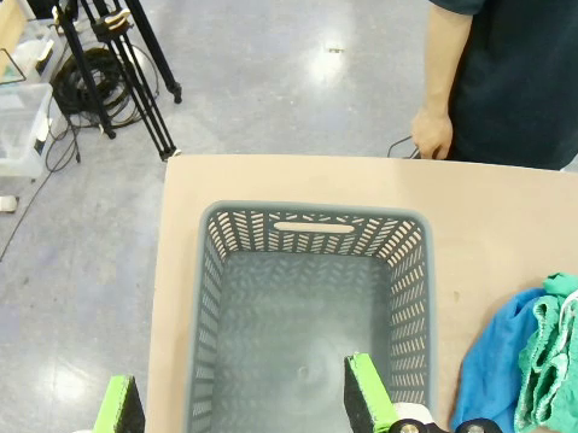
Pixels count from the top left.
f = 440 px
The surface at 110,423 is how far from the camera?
Close to 104 mm.
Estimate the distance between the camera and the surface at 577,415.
Looks like 420 mm.
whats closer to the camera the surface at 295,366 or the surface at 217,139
Looks like the surface at 295,366.
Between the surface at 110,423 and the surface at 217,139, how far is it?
Somewhere around 1532 mm.
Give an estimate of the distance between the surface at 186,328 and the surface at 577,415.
504 mm
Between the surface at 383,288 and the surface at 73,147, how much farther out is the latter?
Something like 1050 mm.
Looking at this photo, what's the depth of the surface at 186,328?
It's 489 mm away.
